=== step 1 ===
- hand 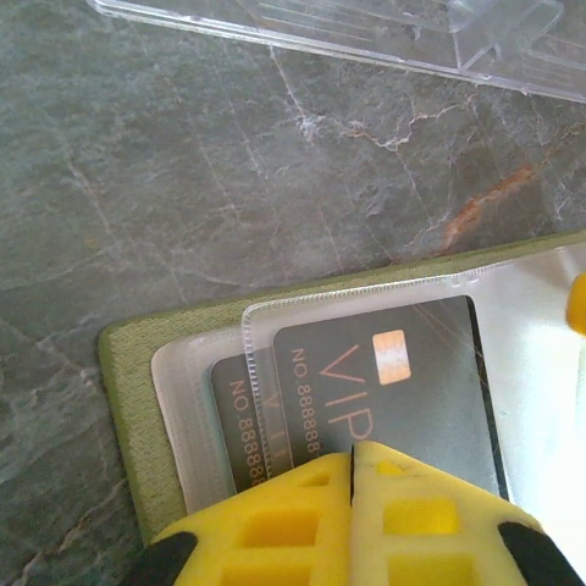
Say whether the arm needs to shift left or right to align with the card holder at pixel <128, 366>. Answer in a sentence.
Aligning the TCP with the card holder at pixel <128, 366> requires a shift to the left.
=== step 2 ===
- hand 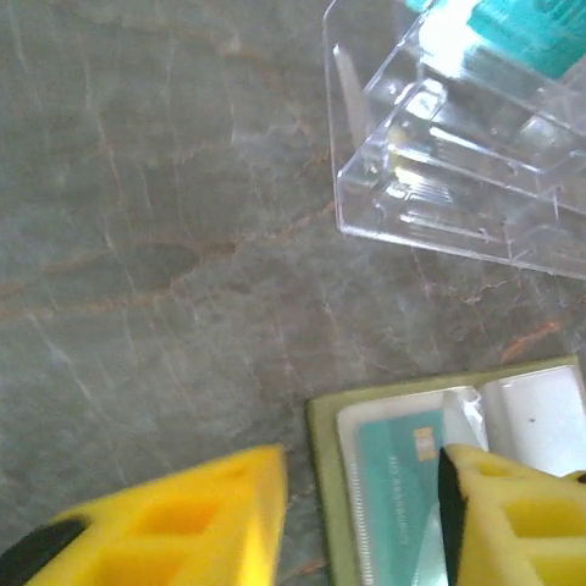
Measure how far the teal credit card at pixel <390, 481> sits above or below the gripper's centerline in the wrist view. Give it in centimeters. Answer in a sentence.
Seen from the wrist camera, the teal credit card at pixel <390, 481> sits off the gripper axis vertically, at 5.4 cm down.
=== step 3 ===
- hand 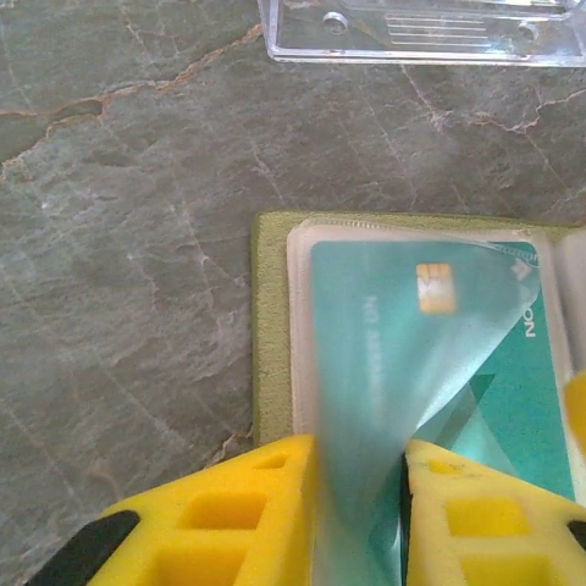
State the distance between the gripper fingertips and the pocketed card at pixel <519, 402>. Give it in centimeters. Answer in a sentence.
From the end effector fingertips to the pocketed card at pixel <519, 402> it is 3.8 cm.
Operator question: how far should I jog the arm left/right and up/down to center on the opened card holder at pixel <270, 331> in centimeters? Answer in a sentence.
Getting the TCP in line with the opened card holder at pixel <270, 331> takes 1.9 cm left and 2.0 cm up.
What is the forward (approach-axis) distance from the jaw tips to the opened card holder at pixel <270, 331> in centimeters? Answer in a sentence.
The fingertips would draw even with the opened card holder at pixel <270, 331> after a forward move of 2.0 cm.
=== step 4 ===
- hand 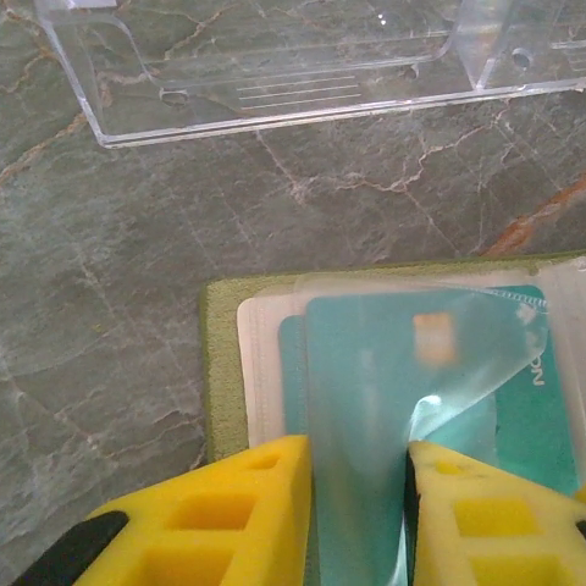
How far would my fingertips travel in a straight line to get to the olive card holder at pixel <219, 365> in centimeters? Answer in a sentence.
The Euclidean distance from the gripper fingertips to the olive card holder at pixel <219, 365> is 3.7 cm.
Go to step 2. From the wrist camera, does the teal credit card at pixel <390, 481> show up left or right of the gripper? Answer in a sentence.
To bring the tool in line with the teal credit card at pixel <390, 481>, nudge it right.
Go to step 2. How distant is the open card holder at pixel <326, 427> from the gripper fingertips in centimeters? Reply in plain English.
Distance from the fingertips to the open card holder at pixel <326, 427>: 6.7 cm.
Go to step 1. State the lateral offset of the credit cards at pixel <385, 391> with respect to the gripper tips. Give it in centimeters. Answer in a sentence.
Laterally, the credit cards at pixel <385, 391> lie away from the gripper tips by 0.5 cm right.
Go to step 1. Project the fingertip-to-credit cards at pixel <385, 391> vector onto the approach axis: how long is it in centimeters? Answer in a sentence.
The fingertips would draw even with the credit cards at pixel <385, 391> after a forward move of 1.6 cm.
